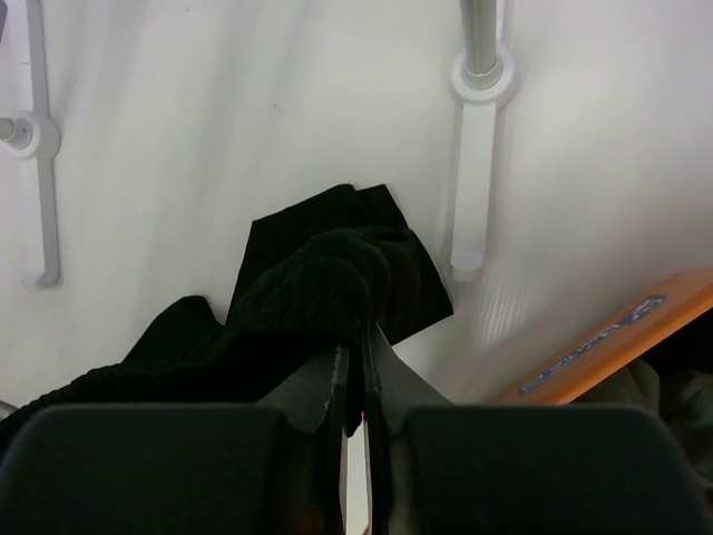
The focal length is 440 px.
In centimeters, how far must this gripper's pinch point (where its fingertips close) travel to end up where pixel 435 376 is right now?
28.8

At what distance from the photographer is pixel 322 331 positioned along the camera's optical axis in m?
0.136

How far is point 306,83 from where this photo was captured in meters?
0.451

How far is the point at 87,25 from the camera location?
1.711ft

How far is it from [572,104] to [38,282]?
1.992ft

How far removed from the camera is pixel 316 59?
1.474 feet

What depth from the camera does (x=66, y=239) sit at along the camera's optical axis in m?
0.524

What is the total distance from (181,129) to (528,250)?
392 mm

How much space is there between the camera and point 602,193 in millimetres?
384

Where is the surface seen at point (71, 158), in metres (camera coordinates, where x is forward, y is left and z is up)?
(0.524, 0.351, 0.138)

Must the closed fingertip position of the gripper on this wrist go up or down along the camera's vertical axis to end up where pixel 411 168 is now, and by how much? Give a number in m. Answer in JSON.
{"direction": "up", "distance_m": 0.120}

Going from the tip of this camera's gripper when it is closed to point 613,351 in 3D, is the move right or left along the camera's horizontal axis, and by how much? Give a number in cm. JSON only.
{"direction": "right", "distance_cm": 14.1}

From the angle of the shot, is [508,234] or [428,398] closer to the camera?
[428,398]

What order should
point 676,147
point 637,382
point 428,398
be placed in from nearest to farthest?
point 428,398, point 637,382, point 676,147

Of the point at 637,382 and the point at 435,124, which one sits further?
the point at 435,124

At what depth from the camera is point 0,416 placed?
534mm

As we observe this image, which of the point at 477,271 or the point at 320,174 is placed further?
the point at 320,174

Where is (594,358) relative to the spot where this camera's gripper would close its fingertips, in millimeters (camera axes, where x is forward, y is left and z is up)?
(105, -139, -31)

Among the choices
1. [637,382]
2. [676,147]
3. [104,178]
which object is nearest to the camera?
[637,382]

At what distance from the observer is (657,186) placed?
0.373 meters

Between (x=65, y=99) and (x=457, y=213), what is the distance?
49.4 cm

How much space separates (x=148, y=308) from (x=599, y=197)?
47.9cm

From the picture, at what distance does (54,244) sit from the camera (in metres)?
0.522

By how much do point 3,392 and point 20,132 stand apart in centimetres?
32.3

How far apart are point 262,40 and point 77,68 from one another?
24.6 cm

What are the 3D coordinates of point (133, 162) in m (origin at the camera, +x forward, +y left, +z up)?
(0.502, 0.264, 0.128)

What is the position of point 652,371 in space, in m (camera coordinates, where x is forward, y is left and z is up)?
(0.263, -0.178, -0.061)
